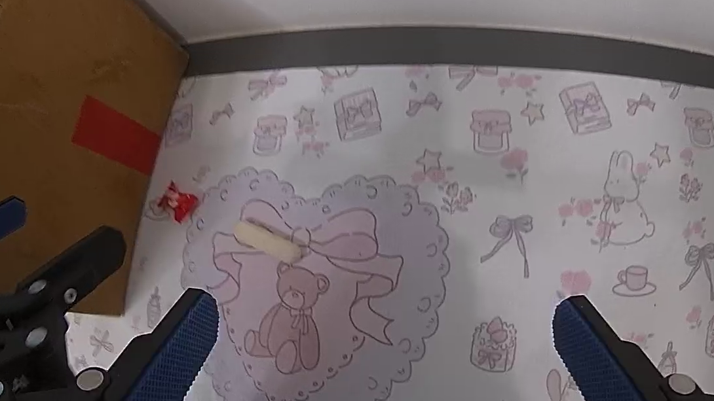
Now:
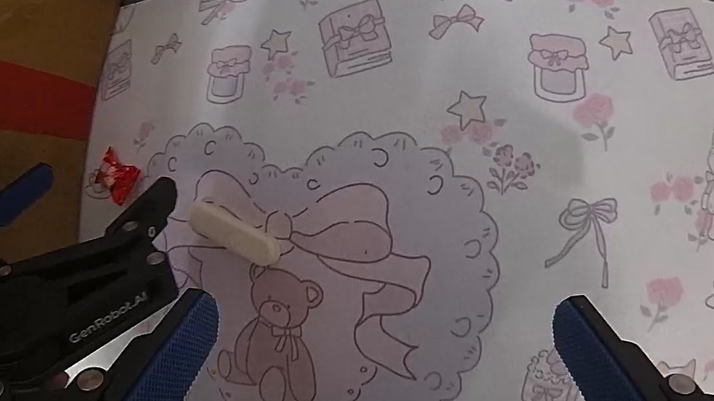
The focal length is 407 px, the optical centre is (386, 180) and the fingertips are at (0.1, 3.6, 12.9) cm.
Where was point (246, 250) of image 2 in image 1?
[276, 253]
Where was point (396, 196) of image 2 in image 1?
[381, 217]
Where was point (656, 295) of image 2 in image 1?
[568, 283]
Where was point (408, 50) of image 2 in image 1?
[392, 123]
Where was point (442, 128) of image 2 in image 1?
[412, 173]
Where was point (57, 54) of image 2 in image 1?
[138, 105]
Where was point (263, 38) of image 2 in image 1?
[295, 112]
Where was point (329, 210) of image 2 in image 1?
[336, 226]
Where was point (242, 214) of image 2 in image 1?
[275, 230]
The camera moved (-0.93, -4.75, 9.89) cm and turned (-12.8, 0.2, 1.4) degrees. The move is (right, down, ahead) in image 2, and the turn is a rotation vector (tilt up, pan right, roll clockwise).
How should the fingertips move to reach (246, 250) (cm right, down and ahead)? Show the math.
Same point in image 1: (276, 253)
Lens distortion: small
Without the rotation = (276, 253) rotated by (12.8, -0.2, -1.4) degrees = (277, 164)
Disparity in y = 164 - 250 = -86 px
Pixels from centre = 164 - 180 = -16 px
Depth = (focal length * move down - pixels from centre * move ahead) / disparity = (407 * (-4.75) - (-16) * 9.89) / (-86) = (-1933.25 - (-158.24)) / (-86) = -1775.01 / (-86) = 20.6 cm
Right of the camera ~ -7.5 cm
Down from the camera ~ 3.7 cm
From the fingertips = (right, down, depth) - fingertips = (-7.5, 3.7, 20.6) - (0.1, 3.6, 12.9) = (-7.6, 0.1, 7.7) cm
Between the fingers? no
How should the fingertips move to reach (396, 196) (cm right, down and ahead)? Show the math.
Same point in image 1: (381, 217)
Lens distortion: small
Without the rotation = (381, 217) rotated by (12.8, -0.2, -1.4) degrees = (379, 126)
Disparity in y = 126 - 196 = -70 px
Pixels from centre = 126 - 180 = -54 px
Depth = (focal length * move down - pixels from centre * move ahead) / disparity = (407 * (-4.75) - (-54) * 9.89) / (-70) = (-1933.25 - (-534.06)) / (-70) = -1399.19 / (-70) = 20.0 cm
Right of the camera = (x - centre x) * depth / focal length = (396 - 386) * 20.0 / 407 = 0.5 cm
Down from the camera = (y - centre y) * depth / focal length = (196 - 180) * 20.0 / 407 = 0.8 cm
From the fingertips = (right, down, depth) - fingertips = (0.5, 0.8, 20.0) - (0.1, 3.6, 12.9) = (0.4, -2.8, 7.1) cm
Between the fingers? no
